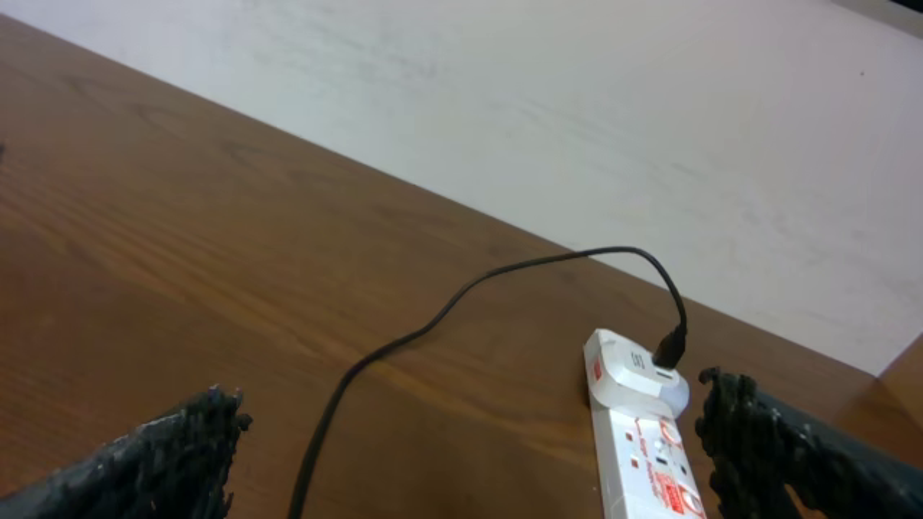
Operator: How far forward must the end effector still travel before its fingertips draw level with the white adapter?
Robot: 192 millimeters
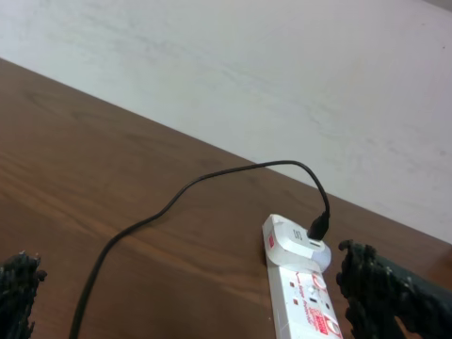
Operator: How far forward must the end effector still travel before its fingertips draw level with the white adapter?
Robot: 198 millimeters
